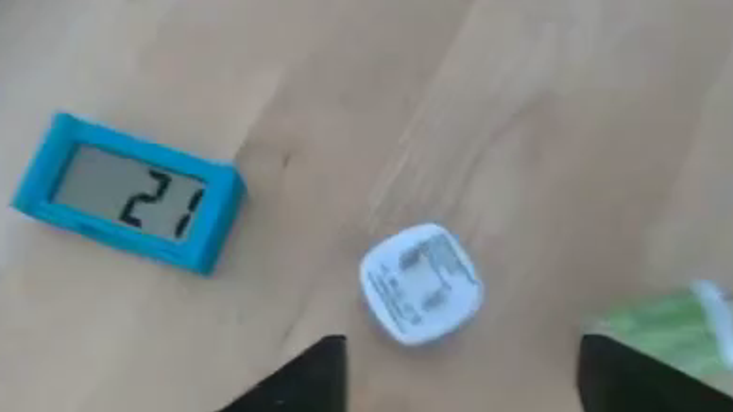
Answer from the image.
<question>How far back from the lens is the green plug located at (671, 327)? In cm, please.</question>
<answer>16.5 cm.</answer>
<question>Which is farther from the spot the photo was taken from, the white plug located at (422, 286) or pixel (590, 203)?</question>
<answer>Pixel (590, 203).</answer>
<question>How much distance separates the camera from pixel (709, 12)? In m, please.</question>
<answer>0.235 m.</answer>
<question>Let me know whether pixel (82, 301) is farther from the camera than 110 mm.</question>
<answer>Yes.</answer>
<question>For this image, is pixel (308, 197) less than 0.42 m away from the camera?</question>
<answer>Yes.</answer>
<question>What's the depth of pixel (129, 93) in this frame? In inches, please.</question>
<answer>8.9 in.</answer>
